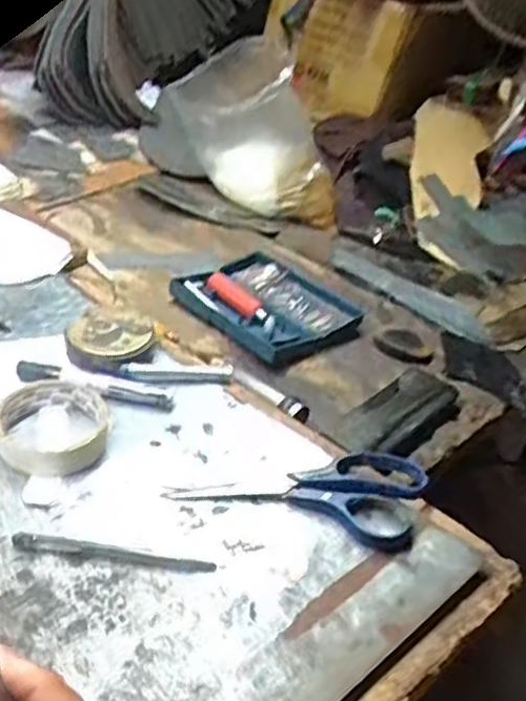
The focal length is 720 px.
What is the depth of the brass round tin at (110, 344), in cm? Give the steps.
Opposite edges: (65, 340), (157, 340)
Actual size across the view ≈ 7.9 cm
Size in the image = 157 − 65 = 92 px
Distance from the camera = focal length × actual size / size in the image = 720 × 7.9 / 92 = 61.8 cm
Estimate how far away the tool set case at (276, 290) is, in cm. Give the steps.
Opposite edges: (169, 288), (362, 319)
Actual size across the view ≈ 20.0 cm
Size in the image = √((362 − 169)² + (319 − 288)²) = 195 px
Distance from the camera = focal length × actual size / size in the image = 720 × 20.0 / 195 = 73.8 cm
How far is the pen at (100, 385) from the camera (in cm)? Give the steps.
Opposite edges: (15, 369), (174, 402)
Actual size across the view ≈ 13.1 cm
Size in the image = √((174 − 15)² + (402 − 369)²) = 162 px
Distance from the camera = focal length × actual size / size in the image = 720 × 13.1 / 162 = 58.2 cm
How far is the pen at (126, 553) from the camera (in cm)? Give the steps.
Opposite edges: (11, 540), (216, 566)
Actual size across the view ≈ 13.3 cm
Size in the image = √((216 − 11)² + (566 − 540)²) = 207 px
Distance from the camera = focal length × actual size / size in the image = 720 × 13.3 / 207 = 46.3 cm
